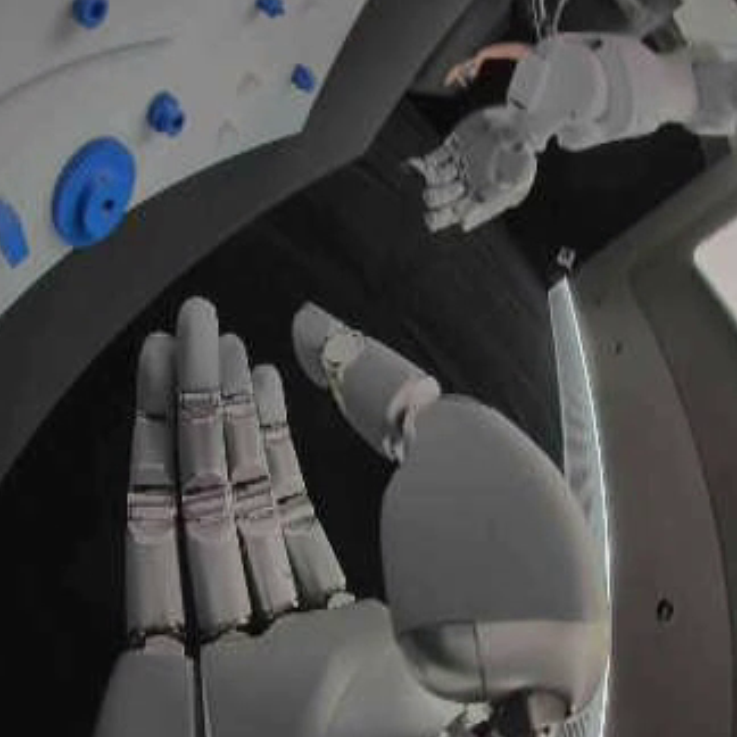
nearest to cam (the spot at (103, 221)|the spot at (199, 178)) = the spot at (103, 221)
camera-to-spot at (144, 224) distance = 9 inches
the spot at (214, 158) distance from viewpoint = 10 inches
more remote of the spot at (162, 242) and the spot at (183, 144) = the spot at (162, 242)
